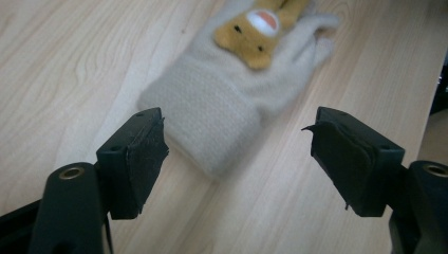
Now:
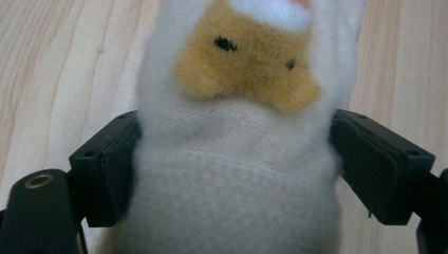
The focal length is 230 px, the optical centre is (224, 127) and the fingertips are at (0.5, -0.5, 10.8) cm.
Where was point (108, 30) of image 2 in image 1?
[190, 21]
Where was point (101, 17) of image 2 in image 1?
[187, 13]
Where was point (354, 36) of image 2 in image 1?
[317, 62]
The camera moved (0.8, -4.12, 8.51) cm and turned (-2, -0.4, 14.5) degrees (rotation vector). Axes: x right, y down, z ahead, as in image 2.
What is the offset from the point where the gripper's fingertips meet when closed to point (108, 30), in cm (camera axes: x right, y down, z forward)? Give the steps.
In image 1: (190, 21)
Lens distortion: small
Corrected for the turn = (190, 21) rotated by (2, 0.4, -14.5) degrees = (164, 23)
Disparity in x = 164 - 108 = 56 px
Pixels from centre = 164 - 224 = -60 px
Depth = (focal length × move right - pixels from centre × move ahead) / disparity = (230 × 0.8 - (-60) × 8.51) / 56 = (184 - (-510.6)) / 56 = 694.6 / 56 = 12.4 cm
Right of the camera = (x - centre x) × depth / focal length = (108 - 224) × 12.4 / 230 = -6.3 cm
Down from the camera = (y - centre y) × depth / focal length = (30 - 127) × 12.4 / 230 = -5.2 cm
Offset = (right, down, depth) - fingertips = (-6.3, -5.2, 12.4) - (0.5, -0.5, 10.8) = (-6.8, -4.7, 1.6) cm
If I closed now, would that point be between the fingertips? no
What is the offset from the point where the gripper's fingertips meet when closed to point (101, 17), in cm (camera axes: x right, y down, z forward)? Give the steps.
In image 1: (187, 13)
Lens distortion: small
Corrected for the turn = (187, 13) rotated by (2, 0.4, -14.5) degrees = (159, 16)
Disparity in x = 159 - 101 = 58 px
Pixels from centre = 159 - 224 = -65 px
Depth = (focal length × move right - pixels from centre × move ahead) / disparity = (230 × 0.8 - (-65) × 8.51) / 58 = (184 - (-553.15)) / 58 = 737.15 / 58 = 12.7 cm
Right of the camera = (x - centre x) × depth / focal length = (101 - 224) × 12.7 / 230 = -6.8 cm
Down from the camera = (y - centre y) × depth / focal length = (17 - 127) × 12.7 / 230 = -6.1 cm
Offset = (right, down, depth) - fingertips = (-6.8, -6.1, 12.7) - (0.5, -0.5, 10.8) = (-7.3, -5.6, 1.9) cm
If I closed now, would that point be between the fingertips? no
